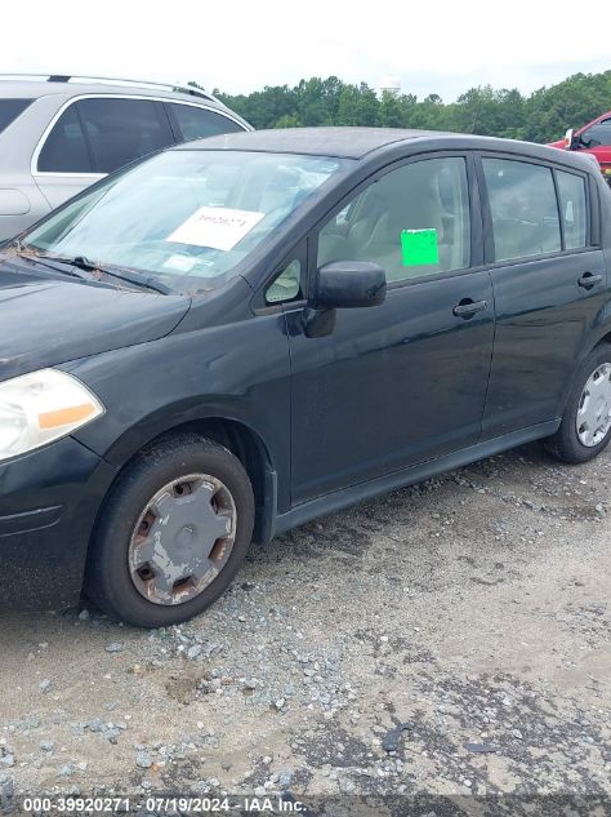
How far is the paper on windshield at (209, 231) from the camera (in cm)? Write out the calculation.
Edge pixels: (166, 240), (264, 215)
Real size ≈ 40.1 cm
Size in pixels = sqrt((264 - 166)^2 + (240 - 215)^2) = 101 px
Focal length ≈ 950 px
Distance from the camera = focal length * real size / size in pixels = 950 * 40.1 / 101 = 377.2 cm
